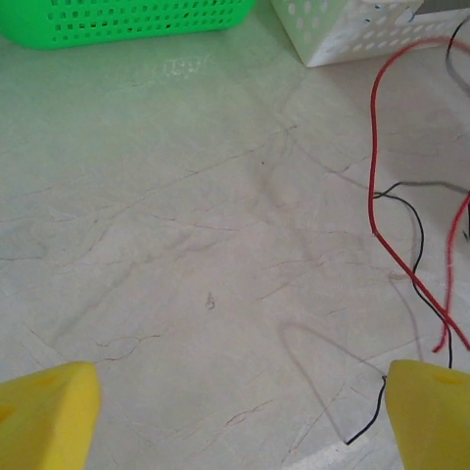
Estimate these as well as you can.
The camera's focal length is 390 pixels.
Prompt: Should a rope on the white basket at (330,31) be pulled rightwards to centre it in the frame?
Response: no

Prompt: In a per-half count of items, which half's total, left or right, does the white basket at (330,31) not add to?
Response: left

